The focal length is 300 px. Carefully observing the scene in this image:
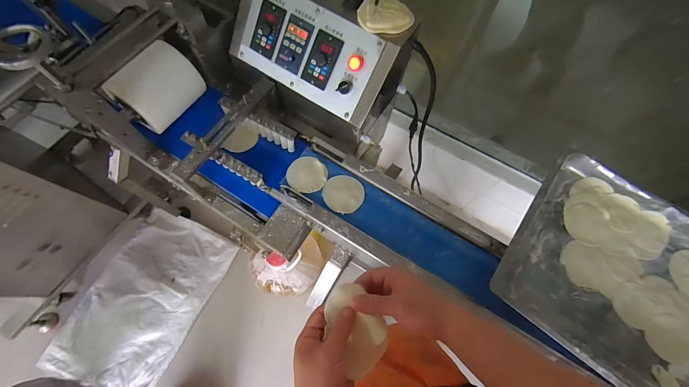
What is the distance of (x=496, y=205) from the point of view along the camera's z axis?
1255 millimetres

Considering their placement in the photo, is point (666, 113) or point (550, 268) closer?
point (550, 268)

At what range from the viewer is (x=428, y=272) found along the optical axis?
57.6 centimetres

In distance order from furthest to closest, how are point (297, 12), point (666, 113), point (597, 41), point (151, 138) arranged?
point (597, 41), point (666, 113), point (151, 138), point (297, 12)

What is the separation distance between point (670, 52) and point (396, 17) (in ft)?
3.93

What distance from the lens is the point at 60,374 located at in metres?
1.15

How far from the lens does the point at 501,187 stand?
1169mm

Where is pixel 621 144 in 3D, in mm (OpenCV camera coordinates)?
(1233, -217, 1325)

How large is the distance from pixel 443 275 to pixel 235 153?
525 mm

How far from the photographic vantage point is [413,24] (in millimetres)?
550

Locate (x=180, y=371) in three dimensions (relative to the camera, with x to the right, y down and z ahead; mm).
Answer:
(-682, 739, 1238)

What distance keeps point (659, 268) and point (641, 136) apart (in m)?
0.96

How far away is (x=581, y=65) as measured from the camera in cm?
136.4

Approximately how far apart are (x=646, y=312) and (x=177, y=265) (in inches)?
61.29

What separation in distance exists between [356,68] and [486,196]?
3.066 ft

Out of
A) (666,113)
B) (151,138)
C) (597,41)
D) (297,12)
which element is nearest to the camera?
(297,12)

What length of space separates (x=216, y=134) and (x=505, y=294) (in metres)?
0.62

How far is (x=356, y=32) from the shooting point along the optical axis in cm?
55.0

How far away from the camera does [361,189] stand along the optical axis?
2.092 feet

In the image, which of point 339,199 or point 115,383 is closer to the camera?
point 339,199

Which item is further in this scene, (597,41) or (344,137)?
(597,41)

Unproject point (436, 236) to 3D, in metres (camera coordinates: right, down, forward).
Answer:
(0.191, 0.090, 0.617)

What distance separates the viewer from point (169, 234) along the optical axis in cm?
133.4
